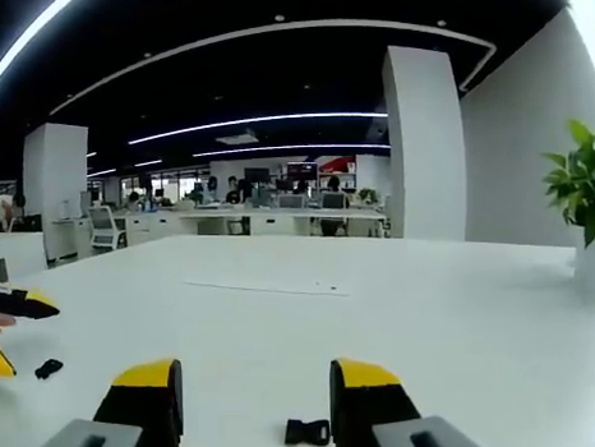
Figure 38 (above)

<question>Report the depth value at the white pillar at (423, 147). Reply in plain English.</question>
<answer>That's 2.52 metres.</answer>
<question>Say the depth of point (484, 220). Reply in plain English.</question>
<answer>Roughly 2.50 metres from the viewpoint.</answer>
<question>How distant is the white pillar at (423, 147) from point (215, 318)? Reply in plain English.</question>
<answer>Looks like 2.78 metres.</answer>
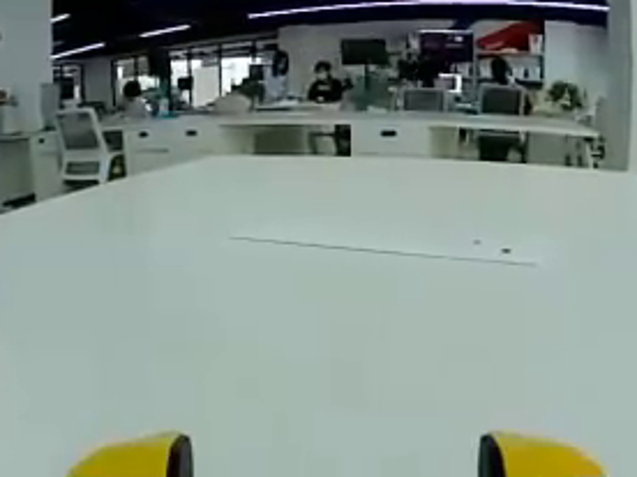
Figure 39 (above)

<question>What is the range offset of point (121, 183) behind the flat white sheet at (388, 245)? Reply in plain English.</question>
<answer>Looks like 0.43 metres.</answer>
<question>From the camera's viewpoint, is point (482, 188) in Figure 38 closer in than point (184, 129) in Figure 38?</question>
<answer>Yes</answer>
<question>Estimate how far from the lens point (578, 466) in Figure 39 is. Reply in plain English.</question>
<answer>Maybe 0.08 metres.</answer>
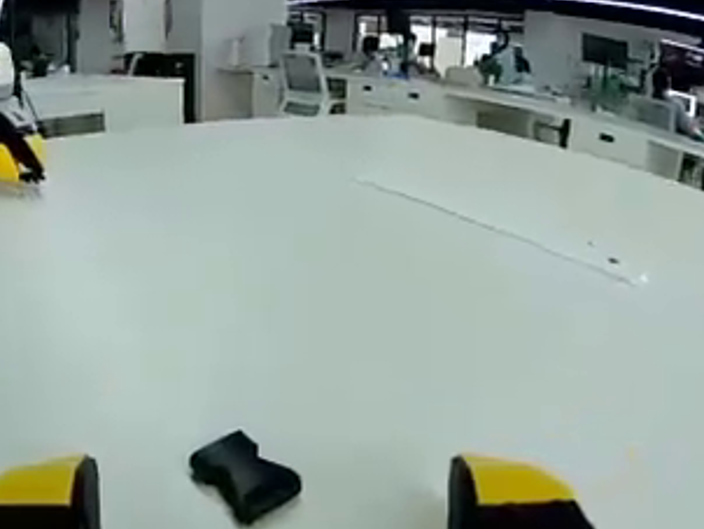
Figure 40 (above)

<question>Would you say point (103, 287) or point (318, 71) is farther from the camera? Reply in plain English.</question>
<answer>Point (318, 71) is deeper.</answer>
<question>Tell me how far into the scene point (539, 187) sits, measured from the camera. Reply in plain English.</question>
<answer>0.58 metres.</answer>
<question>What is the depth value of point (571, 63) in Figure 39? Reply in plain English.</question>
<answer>Point (571, 63) in Figure 39 sits about 4.26 metres away.</answer>
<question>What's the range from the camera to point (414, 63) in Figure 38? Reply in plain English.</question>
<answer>About 2.39 metres from the camera.</answer>
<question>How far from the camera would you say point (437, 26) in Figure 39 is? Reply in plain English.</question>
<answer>4.58 metres, roughly.</answer>
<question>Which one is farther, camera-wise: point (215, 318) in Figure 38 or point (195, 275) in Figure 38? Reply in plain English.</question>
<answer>Point (195, 275) in Figure 38 lies farther out.</answer>
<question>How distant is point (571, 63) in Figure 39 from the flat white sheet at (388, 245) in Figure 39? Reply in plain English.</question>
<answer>Looks like 4.87 metres.</answer>
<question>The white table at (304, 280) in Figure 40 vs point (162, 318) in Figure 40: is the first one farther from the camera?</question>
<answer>Yes</answer>
